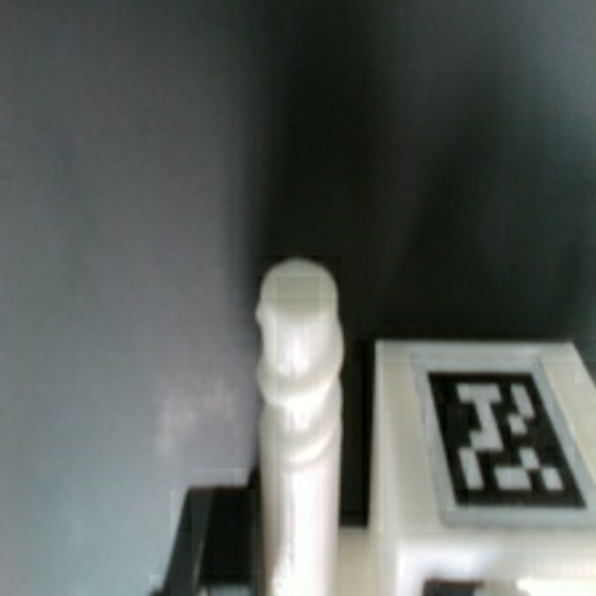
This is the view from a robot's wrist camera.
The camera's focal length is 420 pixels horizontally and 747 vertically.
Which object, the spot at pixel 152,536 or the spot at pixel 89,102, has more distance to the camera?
the spot at pixel 152,536
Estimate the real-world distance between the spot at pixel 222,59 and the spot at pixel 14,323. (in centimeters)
around 5.9 centimetres
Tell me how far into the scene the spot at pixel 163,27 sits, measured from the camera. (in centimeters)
around 7.5 centimetres
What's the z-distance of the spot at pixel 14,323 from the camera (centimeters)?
around 9.3 centimetres
